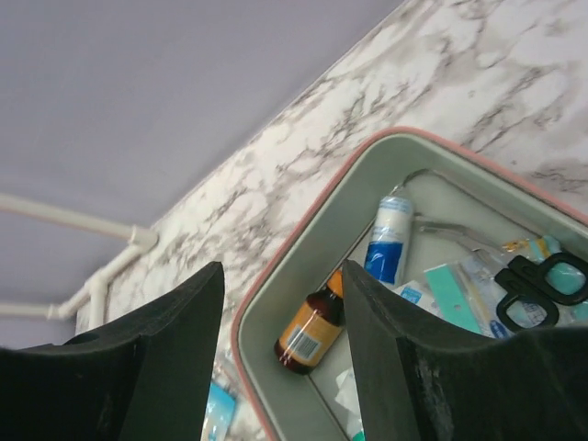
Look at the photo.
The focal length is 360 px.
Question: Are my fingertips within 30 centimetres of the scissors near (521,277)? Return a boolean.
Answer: True

